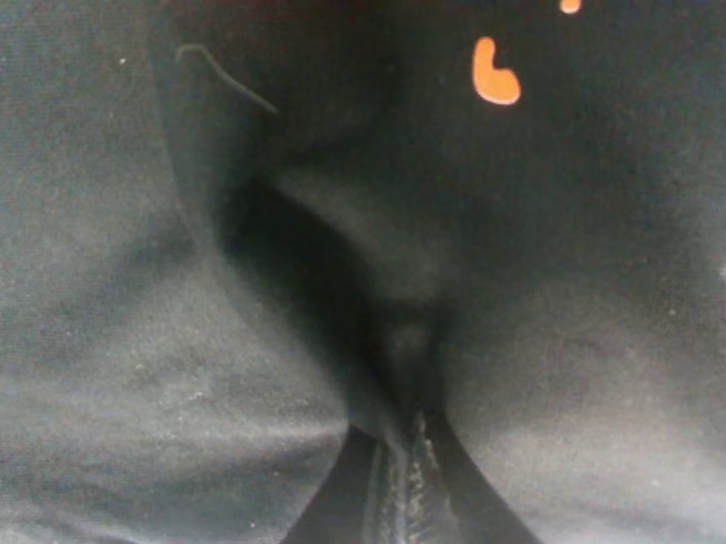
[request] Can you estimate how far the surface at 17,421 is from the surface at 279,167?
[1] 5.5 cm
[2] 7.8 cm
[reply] 2
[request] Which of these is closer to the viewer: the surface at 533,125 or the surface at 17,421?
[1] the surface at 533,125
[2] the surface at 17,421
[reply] 1
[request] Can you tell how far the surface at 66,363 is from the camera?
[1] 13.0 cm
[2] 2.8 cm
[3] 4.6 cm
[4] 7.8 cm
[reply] 1
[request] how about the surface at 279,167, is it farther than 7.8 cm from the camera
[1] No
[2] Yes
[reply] 2
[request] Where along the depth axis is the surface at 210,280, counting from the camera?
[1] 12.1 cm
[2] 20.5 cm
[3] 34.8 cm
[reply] 1
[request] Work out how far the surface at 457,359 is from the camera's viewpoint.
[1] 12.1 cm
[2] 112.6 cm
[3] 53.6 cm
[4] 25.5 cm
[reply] 1
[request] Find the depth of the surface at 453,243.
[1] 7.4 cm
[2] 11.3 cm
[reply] 2
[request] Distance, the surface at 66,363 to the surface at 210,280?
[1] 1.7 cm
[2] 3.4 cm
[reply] 2
